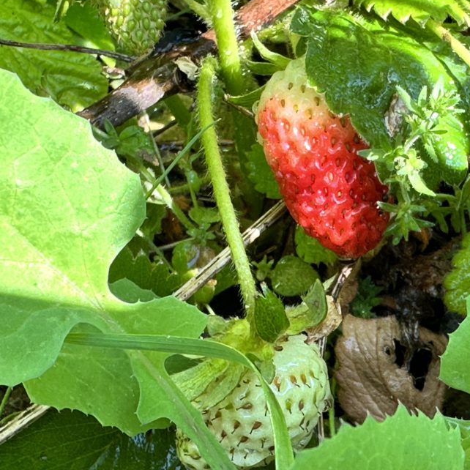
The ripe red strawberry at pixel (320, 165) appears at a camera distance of 254 millimetres.
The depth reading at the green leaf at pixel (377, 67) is 254 millimetres.
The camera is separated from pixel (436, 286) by 284 millimetres.
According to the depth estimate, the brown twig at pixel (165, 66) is 278 millimetres from the camera.
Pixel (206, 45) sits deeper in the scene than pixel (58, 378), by 56 millimetres.
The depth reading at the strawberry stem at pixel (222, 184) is 251 millimetres.
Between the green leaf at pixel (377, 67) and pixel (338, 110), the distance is 13 millimetres.
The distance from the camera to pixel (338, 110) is 247 millimetres.
